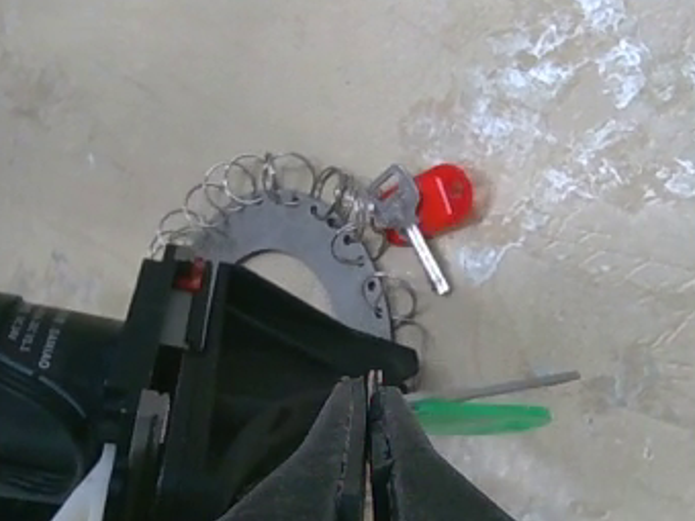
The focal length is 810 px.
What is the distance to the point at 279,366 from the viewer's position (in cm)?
26.3

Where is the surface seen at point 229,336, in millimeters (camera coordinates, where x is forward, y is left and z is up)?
(259, 38, -25)

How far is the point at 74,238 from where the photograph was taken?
0.47 m

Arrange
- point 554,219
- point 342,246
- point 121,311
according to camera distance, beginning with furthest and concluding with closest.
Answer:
point 121,311
point 342,246
point 554,219

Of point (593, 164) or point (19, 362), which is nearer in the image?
point (19, 362)

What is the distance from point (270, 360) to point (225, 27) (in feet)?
0.64

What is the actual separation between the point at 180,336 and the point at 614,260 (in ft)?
0.46

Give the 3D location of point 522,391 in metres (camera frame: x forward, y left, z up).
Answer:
(0.283, -0.063, -0.047)

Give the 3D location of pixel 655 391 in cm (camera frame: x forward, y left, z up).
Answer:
(25.1, -9.9, -4.2)

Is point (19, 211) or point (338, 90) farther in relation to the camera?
point (19, 211)

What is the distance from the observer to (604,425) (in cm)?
26.2

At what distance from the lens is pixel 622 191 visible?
0.858ft

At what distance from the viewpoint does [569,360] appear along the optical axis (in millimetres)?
271

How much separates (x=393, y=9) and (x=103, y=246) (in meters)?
0.22

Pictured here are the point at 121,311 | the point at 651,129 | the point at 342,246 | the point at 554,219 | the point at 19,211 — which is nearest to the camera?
the point at 651,129

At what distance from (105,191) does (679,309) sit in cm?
32.0

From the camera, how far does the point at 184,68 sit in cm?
41.1

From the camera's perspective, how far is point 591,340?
26.7 centimetres

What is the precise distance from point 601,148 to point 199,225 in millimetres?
206

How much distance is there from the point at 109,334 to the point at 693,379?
0.18m

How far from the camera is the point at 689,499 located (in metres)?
0.24

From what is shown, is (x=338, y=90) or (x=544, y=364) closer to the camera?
(x=544, y=364)

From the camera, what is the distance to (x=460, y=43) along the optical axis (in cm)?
30.5
